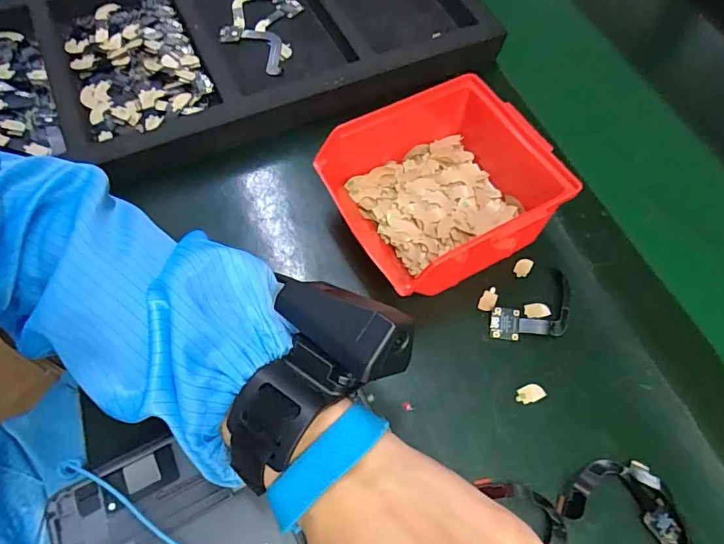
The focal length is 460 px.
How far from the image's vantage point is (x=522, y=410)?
0.952 feet

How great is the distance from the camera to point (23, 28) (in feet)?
1.356

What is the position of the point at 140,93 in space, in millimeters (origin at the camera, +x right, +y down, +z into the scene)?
(-181, -146, 379)

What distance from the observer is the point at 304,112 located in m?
0.370

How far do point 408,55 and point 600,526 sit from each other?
0.359 m

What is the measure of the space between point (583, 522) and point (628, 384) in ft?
0.296

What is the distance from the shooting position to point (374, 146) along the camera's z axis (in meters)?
0.336

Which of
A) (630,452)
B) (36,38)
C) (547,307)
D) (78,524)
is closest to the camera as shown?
(78,524)

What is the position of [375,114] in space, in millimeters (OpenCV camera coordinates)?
(9, -105, 308)

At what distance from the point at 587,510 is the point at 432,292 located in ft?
0.510

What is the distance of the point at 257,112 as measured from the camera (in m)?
0.360

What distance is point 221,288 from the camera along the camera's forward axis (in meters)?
0.229

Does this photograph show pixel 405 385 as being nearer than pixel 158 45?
Yes

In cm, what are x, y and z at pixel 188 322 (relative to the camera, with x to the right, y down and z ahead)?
(-7.8, 2.3, 20.8)

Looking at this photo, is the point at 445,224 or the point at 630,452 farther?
the point at 445,224

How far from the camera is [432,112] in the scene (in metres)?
0.338

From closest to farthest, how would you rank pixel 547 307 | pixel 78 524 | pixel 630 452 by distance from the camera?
pixel 78 524 → pixel 630 452 → pixel 547 307

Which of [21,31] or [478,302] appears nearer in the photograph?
[478,302]

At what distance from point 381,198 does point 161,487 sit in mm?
230

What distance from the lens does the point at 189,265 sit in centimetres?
22.4

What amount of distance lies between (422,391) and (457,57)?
28.1cm

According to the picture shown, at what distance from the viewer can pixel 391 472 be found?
7.84 inches

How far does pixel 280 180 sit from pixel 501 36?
22.4 centimetres
